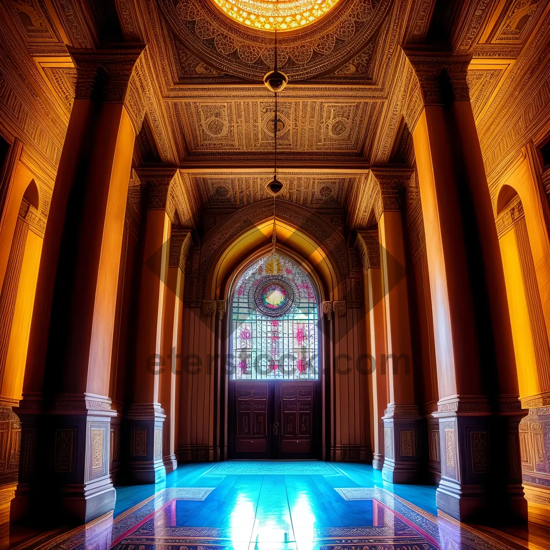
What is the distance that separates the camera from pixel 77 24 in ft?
19.6

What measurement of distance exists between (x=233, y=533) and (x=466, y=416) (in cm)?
249

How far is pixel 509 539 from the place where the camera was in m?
4.05

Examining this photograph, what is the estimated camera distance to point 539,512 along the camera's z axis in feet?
17.7

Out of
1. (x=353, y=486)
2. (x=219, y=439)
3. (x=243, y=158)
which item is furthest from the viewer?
(x=219, y=439)

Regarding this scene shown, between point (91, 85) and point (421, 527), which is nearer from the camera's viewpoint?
point (421, 527)

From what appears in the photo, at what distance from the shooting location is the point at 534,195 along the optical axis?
6.15m

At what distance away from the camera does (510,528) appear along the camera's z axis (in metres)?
4.45

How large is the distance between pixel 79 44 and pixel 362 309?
827 centimetres

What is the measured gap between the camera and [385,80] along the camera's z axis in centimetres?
746

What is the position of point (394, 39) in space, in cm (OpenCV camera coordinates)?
(160, -316, 660)

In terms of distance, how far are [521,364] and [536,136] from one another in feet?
10.0

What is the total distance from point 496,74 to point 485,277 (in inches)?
120

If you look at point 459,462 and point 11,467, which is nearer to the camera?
point 459,462

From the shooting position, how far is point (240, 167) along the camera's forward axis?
9.66 m

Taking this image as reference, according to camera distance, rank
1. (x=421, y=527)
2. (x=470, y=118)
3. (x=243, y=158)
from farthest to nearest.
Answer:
(x=243, y=158)
(x=470, y=118)
(x=421, y=527)

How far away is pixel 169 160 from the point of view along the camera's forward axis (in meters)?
9.09

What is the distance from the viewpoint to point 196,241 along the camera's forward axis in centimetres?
1191

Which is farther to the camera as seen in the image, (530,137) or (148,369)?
(148,369)

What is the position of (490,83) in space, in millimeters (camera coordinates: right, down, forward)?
(2961, -2628, 6758)

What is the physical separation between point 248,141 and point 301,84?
6.45 ft

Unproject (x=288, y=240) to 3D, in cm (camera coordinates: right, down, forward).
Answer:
(34, -91, 1296)

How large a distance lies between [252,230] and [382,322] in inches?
157
